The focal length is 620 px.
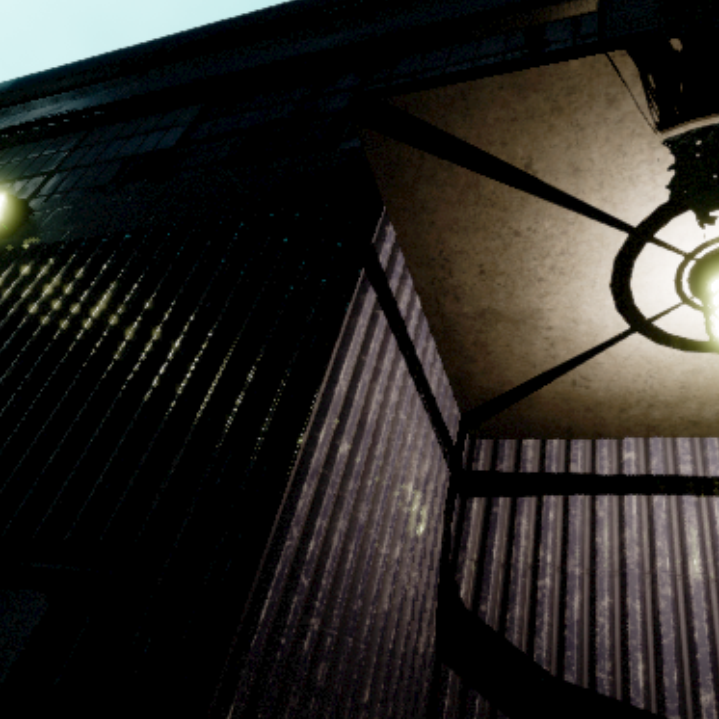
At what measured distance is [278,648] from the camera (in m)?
1.99

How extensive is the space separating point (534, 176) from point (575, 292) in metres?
0.71

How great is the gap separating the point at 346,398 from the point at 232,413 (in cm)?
46

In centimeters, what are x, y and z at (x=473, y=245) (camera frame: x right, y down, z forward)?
(58, -57, 312)

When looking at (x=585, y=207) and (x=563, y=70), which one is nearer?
(x=563, y=70)

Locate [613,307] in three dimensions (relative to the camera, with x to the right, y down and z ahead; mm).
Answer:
(1343, -270, 3180)

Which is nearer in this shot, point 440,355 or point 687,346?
point 687,346

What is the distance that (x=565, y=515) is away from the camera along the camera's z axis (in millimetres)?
3755

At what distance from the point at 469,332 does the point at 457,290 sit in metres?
0.33

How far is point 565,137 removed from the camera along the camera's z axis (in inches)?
102

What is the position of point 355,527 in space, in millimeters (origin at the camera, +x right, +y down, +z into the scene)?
(-11, 714, 2575)

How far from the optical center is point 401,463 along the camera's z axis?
312 cm

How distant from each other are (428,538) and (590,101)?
7.67ft

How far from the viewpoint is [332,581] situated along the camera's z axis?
2.36m

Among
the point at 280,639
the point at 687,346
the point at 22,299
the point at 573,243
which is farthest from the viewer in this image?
the point at 22,299

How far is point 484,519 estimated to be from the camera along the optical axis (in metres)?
3.93

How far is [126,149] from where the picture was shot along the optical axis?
204 inches

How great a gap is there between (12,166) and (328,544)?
201 inches

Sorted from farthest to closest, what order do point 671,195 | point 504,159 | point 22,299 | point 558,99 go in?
point 22,299, point 504,159, point 558,99, point 671,195

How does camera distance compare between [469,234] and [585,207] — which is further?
[469,234]

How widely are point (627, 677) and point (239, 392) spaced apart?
2482mm

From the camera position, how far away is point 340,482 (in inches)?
97.1

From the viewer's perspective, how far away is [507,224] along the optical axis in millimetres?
2971
